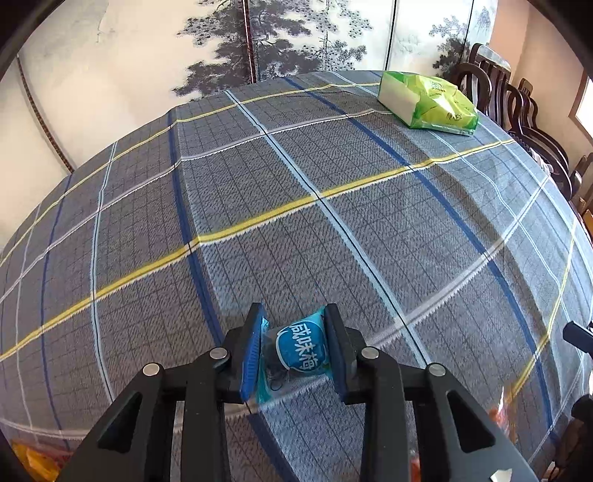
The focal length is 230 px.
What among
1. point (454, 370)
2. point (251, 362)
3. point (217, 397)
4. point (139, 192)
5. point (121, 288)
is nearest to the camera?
point (217, 397)

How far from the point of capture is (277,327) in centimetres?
11.8

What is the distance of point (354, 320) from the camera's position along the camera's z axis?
0.416ft

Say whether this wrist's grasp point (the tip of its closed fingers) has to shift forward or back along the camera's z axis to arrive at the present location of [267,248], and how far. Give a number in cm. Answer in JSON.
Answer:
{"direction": "forward", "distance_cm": 2.1}

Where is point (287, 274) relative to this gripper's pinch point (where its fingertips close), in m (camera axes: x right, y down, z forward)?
(-0.004, -0.021, 0.012)

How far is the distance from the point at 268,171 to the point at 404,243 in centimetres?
12.5

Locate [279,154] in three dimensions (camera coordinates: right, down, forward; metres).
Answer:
(-0.015, -0.093, 0.202)

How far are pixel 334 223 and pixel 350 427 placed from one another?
0.134 meters

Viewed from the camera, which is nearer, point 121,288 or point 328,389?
point 328,389

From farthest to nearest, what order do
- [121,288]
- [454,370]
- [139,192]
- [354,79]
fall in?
[354,79] > [139,192] > [121,288] > [454,370]

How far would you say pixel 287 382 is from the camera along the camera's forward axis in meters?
0.109

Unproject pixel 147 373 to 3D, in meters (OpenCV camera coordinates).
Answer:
(-0.051, 0.042, 0.059)

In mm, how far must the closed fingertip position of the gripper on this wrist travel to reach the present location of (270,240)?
52

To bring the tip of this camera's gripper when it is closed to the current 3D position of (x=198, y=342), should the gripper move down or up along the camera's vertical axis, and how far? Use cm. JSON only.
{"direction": "down", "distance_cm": 2.0}

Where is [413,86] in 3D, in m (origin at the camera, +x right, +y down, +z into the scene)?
(0.147, -0.205, 0.197)

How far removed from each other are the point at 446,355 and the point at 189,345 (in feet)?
0.530

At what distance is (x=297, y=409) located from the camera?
0.336 feet

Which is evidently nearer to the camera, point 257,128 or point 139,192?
point 139,192

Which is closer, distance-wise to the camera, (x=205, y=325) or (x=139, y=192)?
(x=205, y=325)

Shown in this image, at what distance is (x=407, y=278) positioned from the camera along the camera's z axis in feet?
0.455

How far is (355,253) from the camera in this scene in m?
0.149

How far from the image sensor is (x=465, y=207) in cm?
16.9

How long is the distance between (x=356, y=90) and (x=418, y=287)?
0.322m

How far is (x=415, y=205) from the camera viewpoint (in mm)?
169

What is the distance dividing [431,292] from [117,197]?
0.994 ft

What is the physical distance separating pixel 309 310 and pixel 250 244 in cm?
5.9

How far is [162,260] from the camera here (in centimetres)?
14.9
